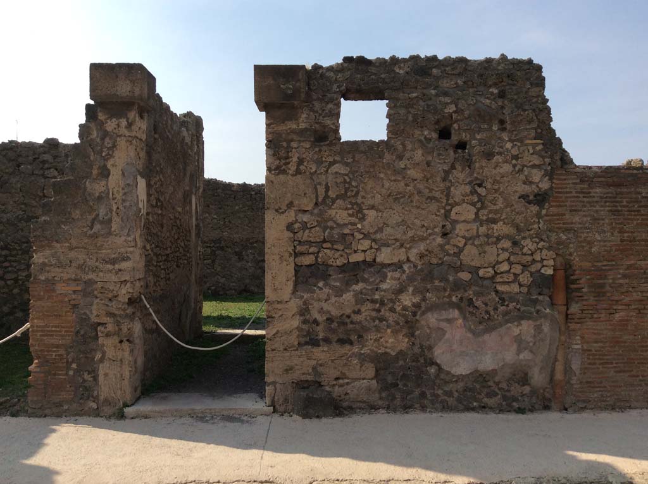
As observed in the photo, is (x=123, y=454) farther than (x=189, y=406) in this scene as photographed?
No

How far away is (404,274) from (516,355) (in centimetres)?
135

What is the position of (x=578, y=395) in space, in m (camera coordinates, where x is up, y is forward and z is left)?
(-1.51, 4.80, -2.49)

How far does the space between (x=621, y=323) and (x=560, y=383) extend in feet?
2.75

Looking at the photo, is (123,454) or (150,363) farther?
(150,363)

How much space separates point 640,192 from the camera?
191 inches

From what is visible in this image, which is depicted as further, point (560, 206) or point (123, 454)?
point (560, 206)

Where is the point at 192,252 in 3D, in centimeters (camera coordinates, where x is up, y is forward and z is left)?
(-16, 763, 206)

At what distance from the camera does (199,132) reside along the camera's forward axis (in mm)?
7879

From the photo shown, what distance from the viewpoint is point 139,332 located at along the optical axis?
16.9ft

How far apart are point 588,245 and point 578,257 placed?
6.4 inches

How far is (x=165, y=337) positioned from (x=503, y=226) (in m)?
4.25

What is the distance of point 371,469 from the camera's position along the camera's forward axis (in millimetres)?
3639

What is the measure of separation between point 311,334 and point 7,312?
640 centimetres

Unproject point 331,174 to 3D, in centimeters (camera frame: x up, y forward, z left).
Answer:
(68, 492, -8)

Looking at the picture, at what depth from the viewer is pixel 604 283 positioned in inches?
190

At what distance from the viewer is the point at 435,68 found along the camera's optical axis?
16.2 feet

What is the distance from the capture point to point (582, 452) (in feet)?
12.8

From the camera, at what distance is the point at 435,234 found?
4.91 m

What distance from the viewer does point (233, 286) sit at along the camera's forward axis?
15.0 metres

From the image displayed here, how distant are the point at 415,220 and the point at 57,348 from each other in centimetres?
378
